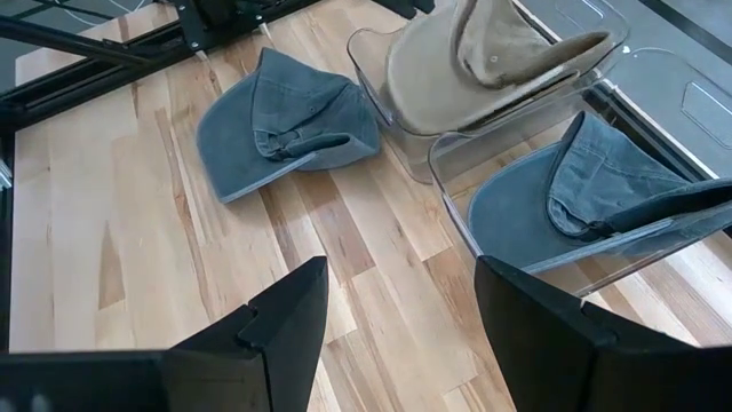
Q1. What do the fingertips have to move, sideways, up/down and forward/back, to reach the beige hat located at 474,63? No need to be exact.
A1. Right: 111 mm; up: 60 mm; forward: 387 mm

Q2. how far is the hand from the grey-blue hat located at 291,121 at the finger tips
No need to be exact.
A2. 416 mm

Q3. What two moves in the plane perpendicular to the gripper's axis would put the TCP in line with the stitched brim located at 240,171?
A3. Left: 178 mm; down: 67 mm

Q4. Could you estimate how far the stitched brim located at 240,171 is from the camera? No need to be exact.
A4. 469 mm

